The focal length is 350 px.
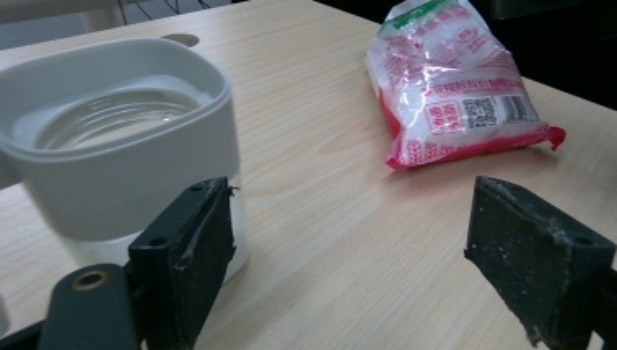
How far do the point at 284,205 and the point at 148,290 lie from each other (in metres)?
0.161

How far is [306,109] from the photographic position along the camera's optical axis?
12.51 inches

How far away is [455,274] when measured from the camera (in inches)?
7.65

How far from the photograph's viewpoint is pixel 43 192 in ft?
0.348

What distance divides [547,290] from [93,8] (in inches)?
70.54

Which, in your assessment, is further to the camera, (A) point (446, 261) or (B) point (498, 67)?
(B) point (498, 67)

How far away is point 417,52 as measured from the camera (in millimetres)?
299

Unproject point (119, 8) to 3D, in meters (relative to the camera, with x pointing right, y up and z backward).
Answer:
(-0.788, 0.694, -1.495)

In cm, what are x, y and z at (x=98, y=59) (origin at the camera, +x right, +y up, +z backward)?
(-8.7, 4.8, -14.9)

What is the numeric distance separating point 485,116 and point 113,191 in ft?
0.768

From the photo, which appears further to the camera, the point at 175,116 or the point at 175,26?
the point at 175,26

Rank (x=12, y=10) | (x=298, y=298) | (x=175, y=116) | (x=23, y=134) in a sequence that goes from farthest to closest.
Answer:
(x=12, y=10)
(x=298, y=298)
(x=175, y=116)
(x=23, y=134)

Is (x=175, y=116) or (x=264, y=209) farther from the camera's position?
(x=264, y=209)

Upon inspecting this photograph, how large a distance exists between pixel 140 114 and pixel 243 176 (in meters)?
0.096

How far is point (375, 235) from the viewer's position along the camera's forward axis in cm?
21.3

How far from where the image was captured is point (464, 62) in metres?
0.293

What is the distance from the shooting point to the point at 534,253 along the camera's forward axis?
73mm

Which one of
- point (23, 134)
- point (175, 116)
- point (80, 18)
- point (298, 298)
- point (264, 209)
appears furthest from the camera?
point (80, 18)

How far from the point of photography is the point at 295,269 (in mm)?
194

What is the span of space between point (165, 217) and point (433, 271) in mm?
162

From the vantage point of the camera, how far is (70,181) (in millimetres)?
103

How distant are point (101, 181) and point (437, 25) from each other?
0.329 meters

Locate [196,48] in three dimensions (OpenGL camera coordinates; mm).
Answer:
(-129, 146, -410)
